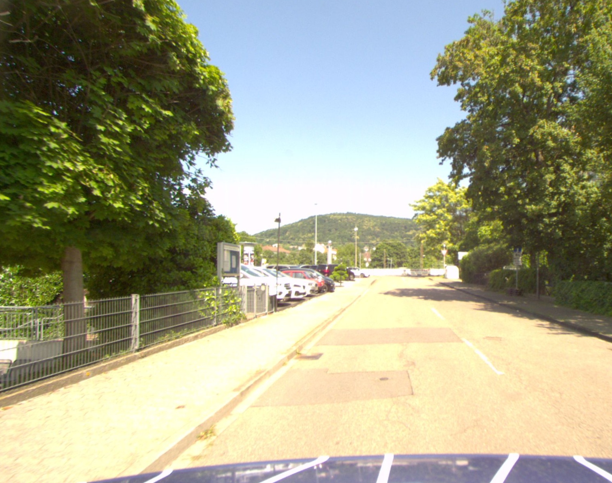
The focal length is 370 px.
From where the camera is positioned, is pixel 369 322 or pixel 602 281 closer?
pixel 369 322

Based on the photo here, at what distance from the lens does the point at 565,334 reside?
32.5 ft

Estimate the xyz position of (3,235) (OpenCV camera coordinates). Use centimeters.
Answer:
(-298, -3, 460)

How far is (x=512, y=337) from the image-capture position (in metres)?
10.00

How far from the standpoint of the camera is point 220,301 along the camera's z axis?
9111 millimetres

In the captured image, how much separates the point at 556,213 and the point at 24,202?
14.4m

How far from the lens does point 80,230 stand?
6.00 meters

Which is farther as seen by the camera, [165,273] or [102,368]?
[165,273]

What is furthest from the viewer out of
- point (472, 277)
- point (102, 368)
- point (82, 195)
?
point (472, 277)

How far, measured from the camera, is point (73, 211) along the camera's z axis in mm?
5277

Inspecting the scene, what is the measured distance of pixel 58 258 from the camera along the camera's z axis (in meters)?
5.64

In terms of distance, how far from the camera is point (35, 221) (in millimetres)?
4940

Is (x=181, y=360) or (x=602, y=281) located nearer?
(x=181, y=360)

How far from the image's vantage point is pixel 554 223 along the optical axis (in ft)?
40.0

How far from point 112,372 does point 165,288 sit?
2.85 meters

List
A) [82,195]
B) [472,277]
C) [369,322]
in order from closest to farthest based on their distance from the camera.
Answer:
1. [82,195]
2. [369,322]
3. [472,277]

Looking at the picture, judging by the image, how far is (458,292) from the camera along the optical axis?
2877cm

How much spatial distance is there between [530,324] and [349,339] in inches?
304

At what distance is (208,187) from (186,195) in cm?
62

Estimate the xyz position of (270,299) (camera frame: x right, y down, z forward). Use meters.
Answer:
(-0.99, 1.87, 12.14)

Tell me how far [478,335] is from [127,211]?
9.53 metres

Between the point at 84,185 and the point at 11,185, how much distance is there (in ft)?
2.19

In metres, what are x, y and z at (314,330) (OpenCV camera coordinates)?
(0.31, 2.35, 9.84)
